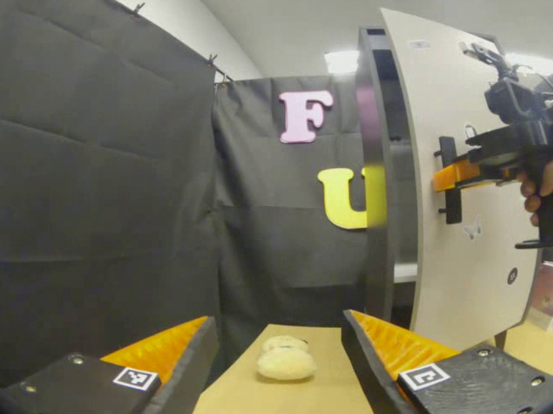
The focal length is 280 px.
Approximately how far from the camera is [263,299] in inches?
38.79

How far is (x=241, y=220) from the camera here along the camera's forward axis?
3.350 ft

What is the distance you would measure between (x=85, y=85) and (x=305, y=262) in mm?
973

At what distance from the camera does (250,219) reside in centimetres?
102.0

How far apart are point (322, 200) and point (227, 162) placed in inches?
16.52

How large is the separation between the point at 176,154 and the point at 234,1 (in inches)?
68.30

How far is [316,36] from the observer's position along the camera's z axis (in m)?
2.073

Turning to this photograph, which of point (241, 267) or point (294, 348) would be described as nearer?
point (294, 348)

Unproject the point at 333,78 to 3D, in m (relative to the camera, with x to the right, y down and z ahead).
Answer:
(0.290, -0.728, 1.202)

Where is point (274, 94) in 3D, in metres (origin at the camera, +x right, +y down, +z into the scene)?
(-0.009, -0.610, 1.198)

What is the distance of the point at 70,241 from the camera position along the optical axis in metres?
0.511

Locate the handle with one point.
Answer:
[454, 208]

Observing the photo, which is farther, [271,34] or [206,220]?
[271,34]

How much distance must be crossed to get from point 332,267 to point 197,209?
54.4 cm

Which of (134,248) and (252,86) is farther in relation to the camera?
(252,86)

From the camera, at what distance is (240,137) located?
1.117 m

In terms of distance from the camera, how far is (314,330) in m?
0.794

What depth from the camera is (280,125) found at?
1.157 m
